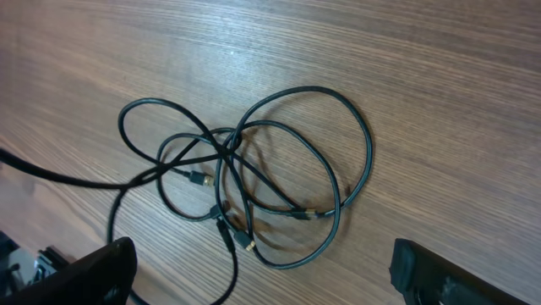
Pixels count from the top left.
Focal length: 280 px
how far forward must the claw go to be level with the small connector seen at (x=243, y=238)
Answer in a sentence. The small connector seen at (x=243, y=238) lies ahead of the gripper tips, along the gripper axis, by 19.1 centimetres.
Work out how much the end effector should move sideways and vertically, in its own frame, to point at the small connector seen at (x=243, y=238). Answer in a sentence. In the gripper's frame, pointing the fingers straight at the small connector seen at (x=243, y=238) calls for a shift of 3.2 centimetres left and 16.5 centimetres down.
